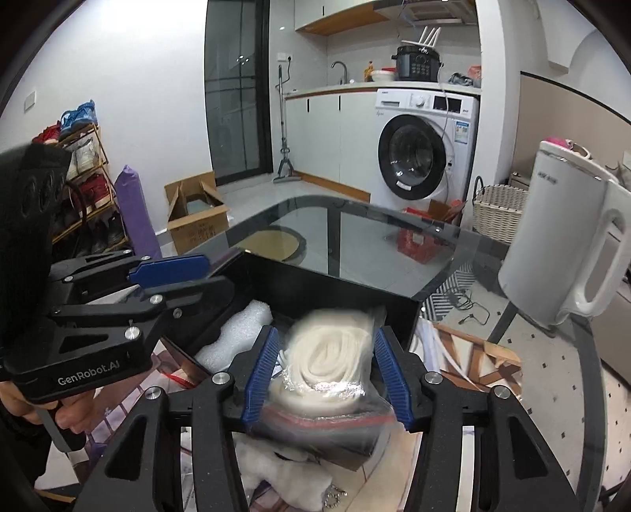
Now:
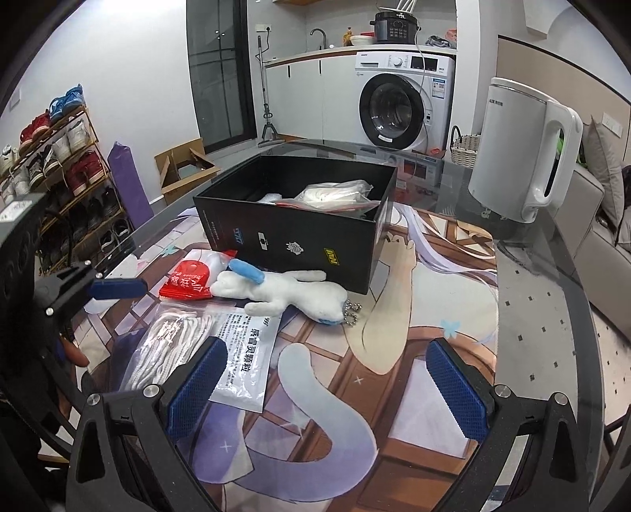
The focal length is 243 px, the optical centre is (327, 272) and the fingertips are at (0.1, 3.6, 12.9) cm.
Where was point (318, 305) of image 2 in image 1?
[295, 497]
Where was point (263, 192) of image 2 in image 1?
[247, 297]
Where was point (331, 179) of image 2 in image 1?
[336, 300]
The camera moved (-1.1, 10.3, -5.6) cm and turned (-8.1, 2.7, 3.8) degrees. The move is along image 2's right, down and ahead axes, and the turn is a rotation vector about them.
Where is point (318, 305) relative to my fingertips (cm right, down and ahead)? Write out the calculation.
Match in image 1: (295, 497)
Lens distortion: too large to triangulate
Estimated depth ≈ 17.7 cm
Right of the camera = (x − centre x) × depth / focal length = (318 − 327) × 17.7 / 243 = -0.7 cm
Down from the camera = (y − centre y) × depth / focal length = (305 − 272) × 17.7 / 243 = 2.4 cm
From the fingertips = (right, down, depth) − fingertips = (-0.7, 2.4, 17.7) − (0.1, 3.6, 12.9) = (-0.8, -1.2, 4.8) cm
Between the fingers? no
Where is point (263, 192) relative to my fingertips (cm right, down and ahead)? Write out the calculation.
Match in image 1: (247, 297)
Lens distortion: too large to triangulate
Estimated depth ≈ 29.8 cm
Right of the camera ≈ -8.3 cm
Down from the camera ≈ -10.6 cm
From the fingertips = (right, down, depth) − fingertips = (-8.3, -10.6, 29.8) − (0.1, 3.6, 12.9) = (-8.4, -14.2, 16.9) cm
Between the fingers? no
